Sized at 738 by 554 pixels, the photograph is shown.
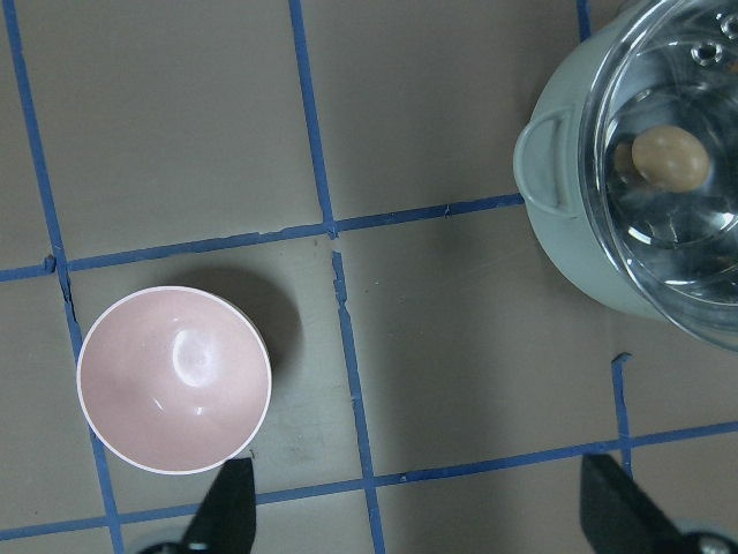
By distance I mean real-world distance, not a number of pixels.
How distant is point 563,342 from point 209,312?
31.5cm

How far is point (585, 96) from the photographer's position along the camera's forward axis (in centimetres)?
33.9

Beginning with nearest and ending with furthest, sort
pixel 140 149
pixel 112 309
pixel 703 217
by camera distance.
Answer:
1. pixel 112 309
2. pixel 703 217
3. pixel 140 149

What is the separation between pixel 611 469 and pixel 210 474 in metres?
0.437

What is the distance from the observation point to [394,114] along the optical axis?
1.514ft

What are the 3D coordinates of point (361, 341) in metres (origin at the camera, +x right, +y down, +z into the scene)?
(-0.010, 0.056, 0.483)

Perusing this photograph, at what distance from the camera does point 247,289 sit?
0.476 metres

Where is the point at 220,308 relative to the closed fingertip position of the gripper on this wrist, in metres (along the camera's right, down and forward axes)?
(-0.135, -0.033, 0.274)

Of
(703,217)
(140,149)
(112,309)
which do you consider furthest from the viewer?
(140,149)

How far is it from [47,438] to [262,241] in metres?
0.268

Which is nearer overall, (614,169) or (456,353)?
(614,169)

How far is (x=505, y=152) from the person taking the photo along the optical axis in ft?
1.532

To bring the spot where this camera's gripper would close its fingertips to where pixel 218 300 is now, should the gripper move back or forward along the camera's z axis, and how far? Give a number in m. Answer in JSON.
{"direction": "forward", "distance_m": 0.245}

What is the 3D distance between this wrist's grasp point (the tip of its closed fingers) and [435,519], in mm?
384

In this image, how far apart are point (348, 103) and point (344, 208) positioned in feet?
0.294

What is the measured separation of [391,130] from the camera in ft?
1.519

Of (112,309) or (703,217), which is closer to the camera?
(112,309)

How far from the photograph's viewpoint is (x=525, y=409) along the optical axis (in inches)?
19.37

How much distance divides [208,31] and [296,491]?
41.4 centimetres

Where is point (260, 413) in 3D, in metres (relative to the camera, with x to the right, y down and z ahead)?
(-0.088, 0.106, 0.420)

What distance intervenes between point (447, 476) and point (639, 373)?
0.200m

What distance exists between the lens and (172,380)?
1.555ft

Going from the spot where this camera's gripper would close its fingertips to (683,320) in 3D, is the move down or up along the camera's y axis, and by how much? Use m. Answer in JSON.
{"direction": "up", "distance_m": 0.030}

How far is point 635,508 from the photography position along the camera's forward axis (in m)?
0.117

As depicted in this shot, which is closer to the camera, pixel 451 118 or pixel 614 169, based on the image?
pixel 614 169

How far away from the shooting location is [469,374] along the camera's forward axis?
1.600 feet

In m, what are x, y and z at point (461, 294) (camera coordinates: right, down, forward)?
(0.080, 0.014, 0.480)
